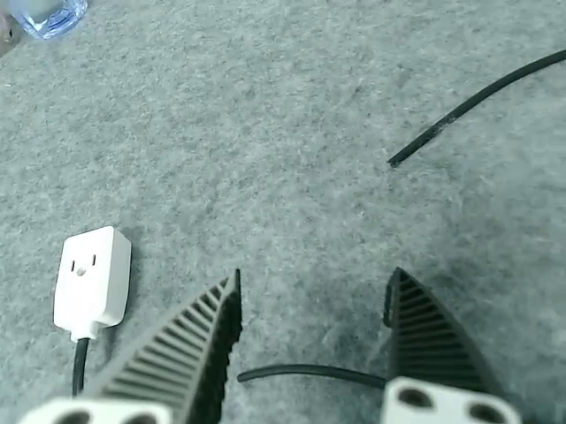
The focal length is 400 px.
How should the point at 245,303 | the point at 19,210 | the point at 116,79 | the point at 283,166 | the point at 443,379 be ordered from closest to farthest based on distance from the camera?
the point at 443,379
the point at 245,303
the point at 283,166
the point at 19,210
the point at 116,79

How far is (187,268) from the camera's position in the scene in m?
0.188

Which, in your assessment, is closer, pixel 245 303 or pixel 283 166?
pixel 245 303

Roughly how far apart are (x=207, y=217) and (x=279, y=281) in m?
0.051

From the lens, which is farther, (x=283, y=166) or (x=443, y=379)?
(x=283, y=166)

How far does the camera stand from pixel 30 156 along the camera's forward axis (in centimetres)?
24.8

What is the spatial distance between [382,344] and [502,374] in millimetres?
42

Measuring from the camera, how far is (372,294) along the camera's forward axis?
0.163 m

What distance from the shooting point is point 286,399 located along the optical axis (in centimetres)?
15.4

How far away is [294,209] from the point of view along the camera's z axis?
0.618 feet

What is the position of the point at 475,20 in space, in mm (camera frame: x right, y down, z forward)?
(102, -101, 210)

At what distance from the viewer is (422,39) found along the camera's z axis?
21.4 centimetres

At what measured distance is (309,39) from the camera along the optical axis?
234 millimetres

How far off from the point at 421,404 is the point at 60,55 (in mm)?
325

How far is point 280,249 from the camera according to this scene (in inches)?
7.15

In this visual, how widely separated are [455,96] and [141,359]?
0.179m

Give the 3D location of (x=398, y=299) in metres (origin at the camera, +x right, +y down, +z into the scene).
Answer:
(0.032, 0.023, 0.108)

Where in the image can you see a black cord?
(309, 369)
